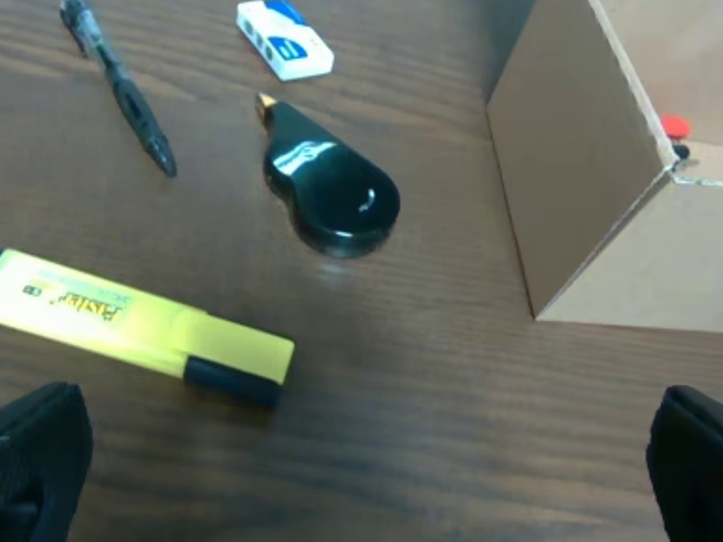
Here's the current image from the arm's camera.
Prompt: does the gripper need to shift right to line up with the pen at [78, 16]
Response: nope

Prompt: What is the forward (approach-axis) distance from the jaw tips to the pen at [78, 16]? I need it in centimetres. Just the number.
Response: 24.6

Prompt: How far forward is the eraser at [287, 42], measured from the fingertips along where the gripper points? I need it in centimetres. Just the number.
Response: 25.1

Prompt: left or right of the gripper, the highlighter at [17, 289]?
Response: left

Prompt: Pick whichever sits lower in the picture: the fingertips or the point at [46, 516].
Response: the point at [46, 516]

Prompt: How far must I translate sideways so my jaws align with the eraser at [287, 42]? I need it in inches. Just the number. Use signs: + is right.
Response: -1.6

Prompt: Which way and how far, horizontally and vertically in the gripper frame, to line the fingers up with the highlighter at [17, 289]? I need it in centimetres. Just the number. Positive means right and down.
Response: (-11.7, 4.5)

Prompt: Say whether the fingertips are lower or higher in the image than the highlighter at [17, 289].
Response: lower

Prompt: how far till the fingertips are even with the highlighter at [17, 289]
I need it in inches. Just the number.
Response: 4.0

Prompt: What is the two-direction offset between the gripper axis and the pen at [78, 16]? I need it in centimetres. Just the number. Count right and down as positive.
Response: (-14.5, -2.2)

